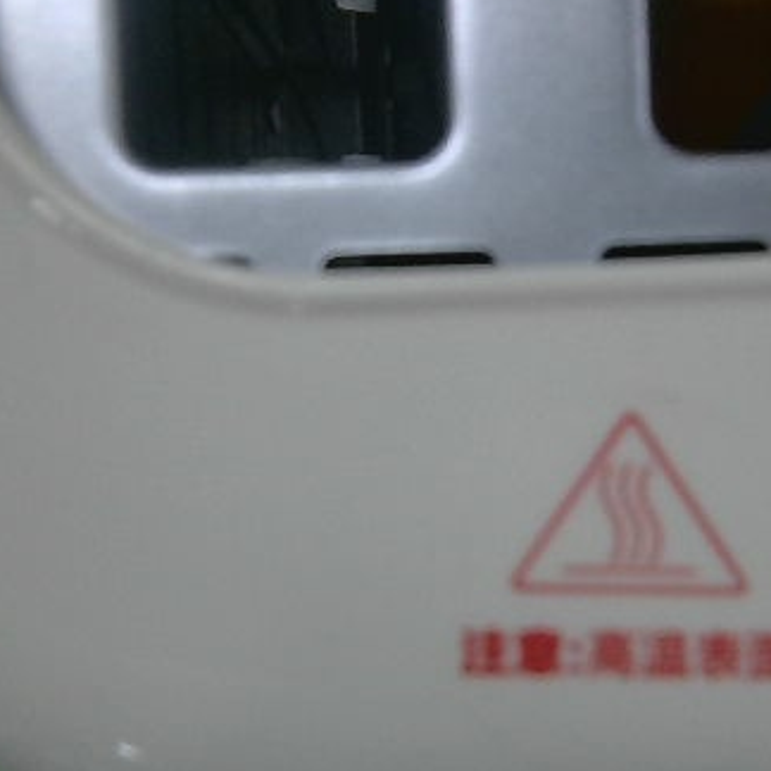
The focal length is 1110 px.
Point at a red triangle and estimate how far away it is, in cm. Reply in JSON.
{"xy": [631, 534], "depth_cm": 8.5}
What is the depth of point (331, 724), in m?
0.09
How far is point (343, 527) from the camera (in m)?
0.08
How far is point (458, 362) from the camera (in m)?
0.08
